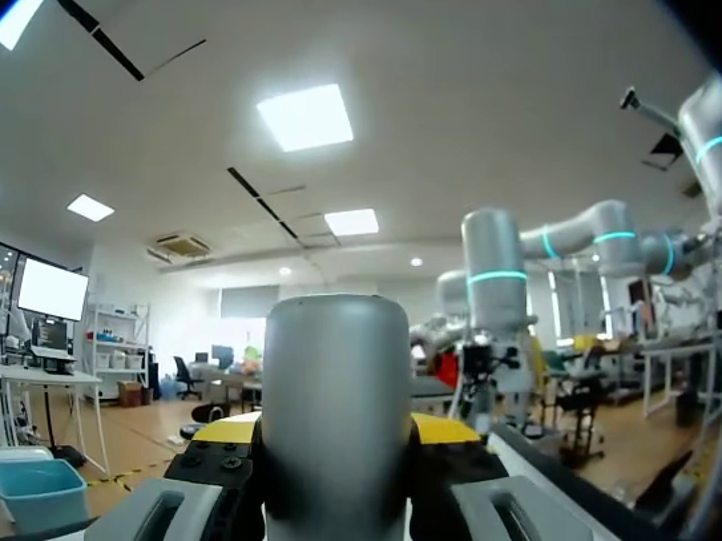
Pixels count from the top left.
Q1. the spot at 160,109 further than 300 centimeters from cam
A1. No.

